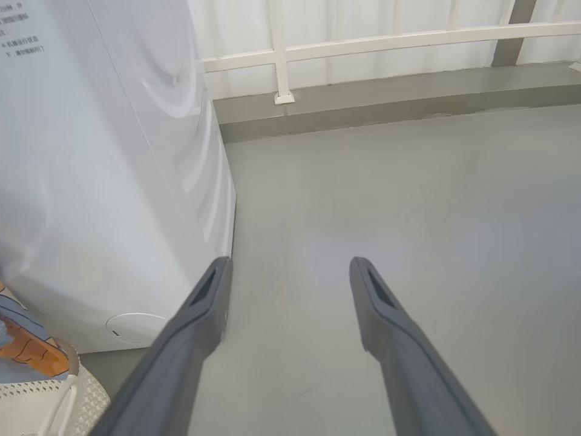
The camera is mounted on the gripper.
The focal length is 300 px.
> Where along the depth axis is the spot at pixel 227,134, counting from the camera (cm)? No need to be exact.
101 cm
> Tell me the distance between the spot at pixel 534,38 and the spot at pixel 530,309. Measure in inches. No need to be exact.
46 in
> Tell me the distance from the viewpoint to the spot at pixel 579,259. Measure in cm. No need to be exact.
53 cm
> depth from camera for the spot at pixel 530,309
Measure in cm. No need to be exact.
47 cm
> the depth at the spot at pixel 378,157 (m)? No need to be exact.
0.86 m
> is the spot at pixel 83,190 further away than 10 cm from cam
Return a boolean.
True
